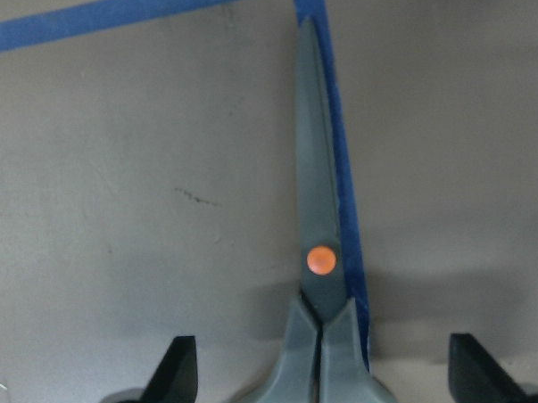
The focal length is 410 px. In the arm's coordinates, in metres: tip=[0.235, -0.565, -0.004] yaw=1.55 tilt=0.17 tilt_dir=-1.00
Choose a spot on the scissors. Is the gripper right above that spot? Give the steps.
Scissors: pixel (319, 371)
Going straight down, the gripper lands at: (319, 344)
Gap right in the picture ≈ 0.001 m
Gap up in the picture ≈ -0.007 m
Picture right, in the arm's axes = (cos(yaw), sin(yaw)) = (cos(1.55), sin(1.55)) = (0.021, 1.000)
Picture up, in the arm's axes = (-sin(yaw), cos(yaw)) = (-1.000, 0.021)
Move = gap right * picture right + gap up * picture up = 0.001 * (0.021, 1.000) + (-0.007) * (-1.000, 0.021) = (0.007, 0.001) m
New position = tip + move = (0.235, -0.565) + (0.007, 0.001) = (0.242, -0.564) m
Distance to move = sqrt(0.007^2 + 0.001^2) = 0.007 m
Lined up (within 0.02 m)? 0.007 < 0.02, so yes
